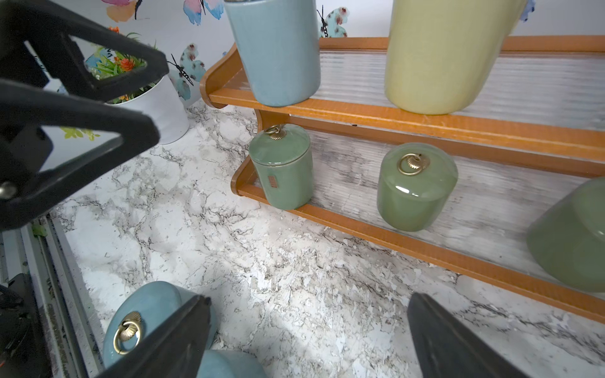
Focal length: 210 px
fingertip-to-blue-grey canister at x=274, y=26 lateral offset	1.0 inches left
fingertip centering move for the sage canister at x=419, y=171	4.4 inches right, 0.3 inches up
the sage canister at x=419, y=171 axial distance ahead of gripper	5.2 inches
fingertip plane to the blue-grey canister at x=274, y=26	5.2 inches
